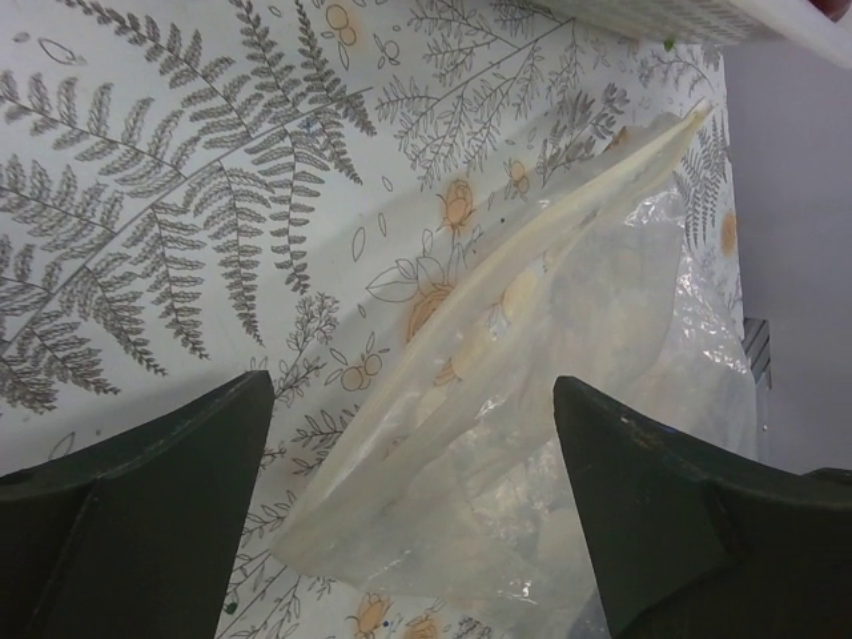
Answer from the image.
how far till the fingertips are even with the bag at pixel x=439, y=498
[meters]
Along where the gripper points, the separation between its tips and the bag at pixel x=439, y=498 is 0.008m.
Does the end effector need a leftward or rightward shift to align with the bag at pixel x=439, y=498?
The bag at pixel x=439, y=498 lies to the gripper's right.
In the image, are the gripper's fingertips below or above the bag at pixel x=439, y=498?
In the image, the gripper's fingertips are above the bag at pixel x=439, y=498.
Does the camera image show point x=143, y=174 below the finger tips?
No.
